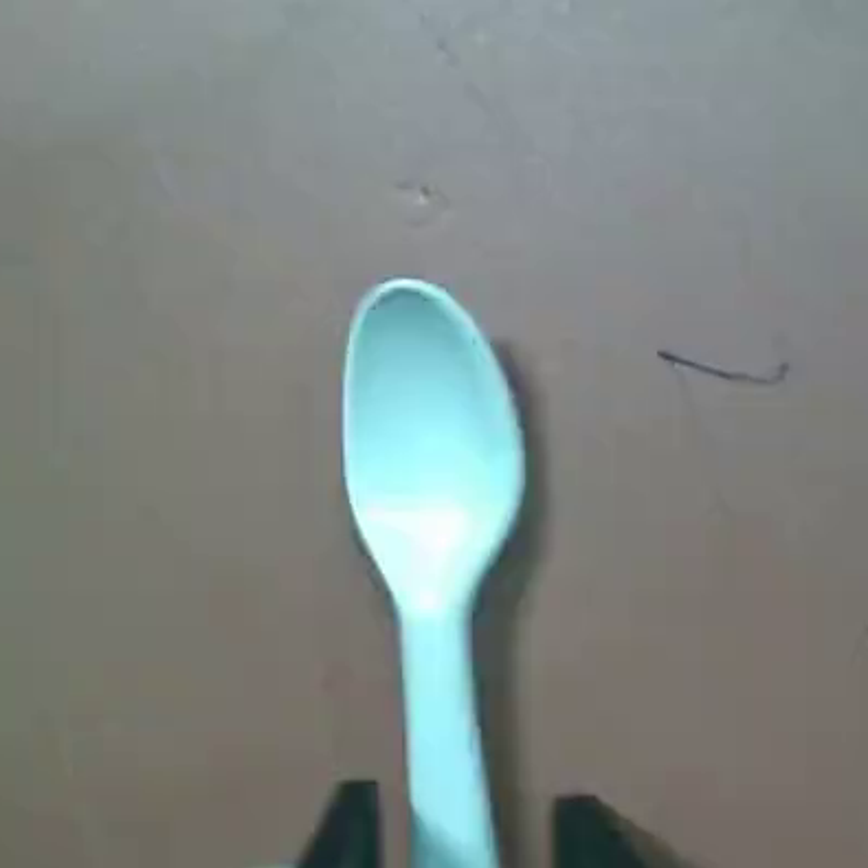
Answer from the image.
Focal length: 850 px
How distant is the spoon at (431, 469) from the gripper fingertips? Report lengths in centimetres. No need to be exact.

7 centimetres.

